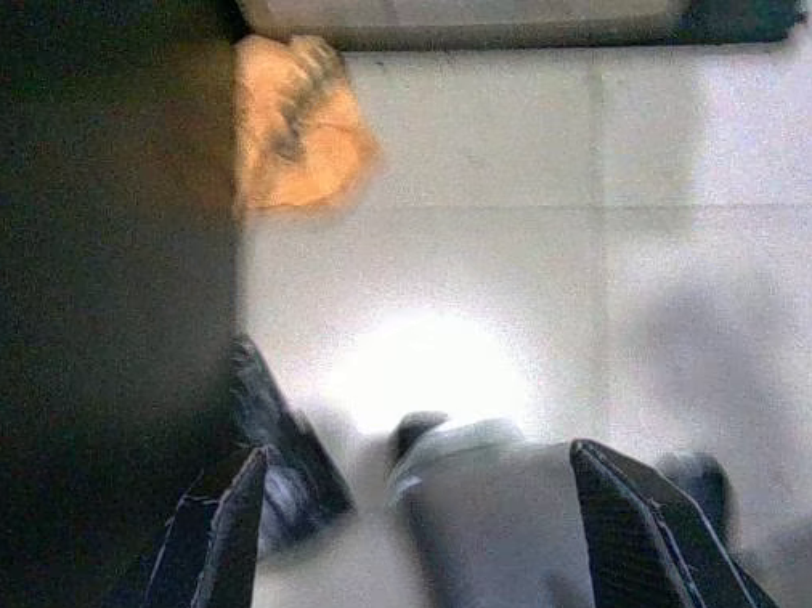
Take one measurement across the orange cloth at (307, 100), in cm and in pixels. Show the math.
True span ≈ 15.1 cm
Opposite edges: (307, 37), (307, 206)
Span in the image = 206 - 37 = 169 px
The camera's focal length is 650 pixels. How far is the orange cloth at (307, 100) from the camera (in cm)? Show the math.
Depth = focal length × true span / span in the image = 650 × 15.1 / 169 = 58.1 cm
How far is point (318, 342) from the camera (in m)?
0.625
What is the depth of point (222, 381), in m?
0.561
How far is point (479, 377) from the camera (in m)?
0.618
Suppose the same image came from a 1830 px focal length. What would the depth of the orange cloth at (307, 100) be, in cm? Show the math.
Depth = focal length × true span / span in the image = 1830 × 15.1 / 169 = 163.5 cm
